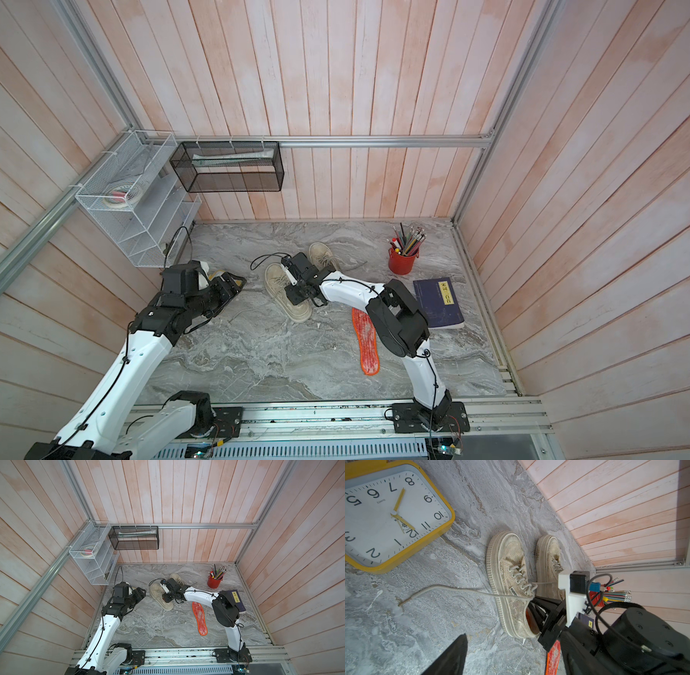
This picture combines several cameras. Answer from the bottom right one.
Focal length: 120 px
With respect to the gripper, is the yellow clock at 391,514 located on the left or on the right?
left
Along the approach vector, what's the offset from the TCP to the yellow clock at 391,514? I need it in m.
0.121
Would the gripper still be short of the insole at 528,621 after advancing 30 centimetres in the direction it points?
no
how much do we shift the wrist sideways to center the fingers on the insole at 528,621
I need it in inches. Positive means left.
-1.3
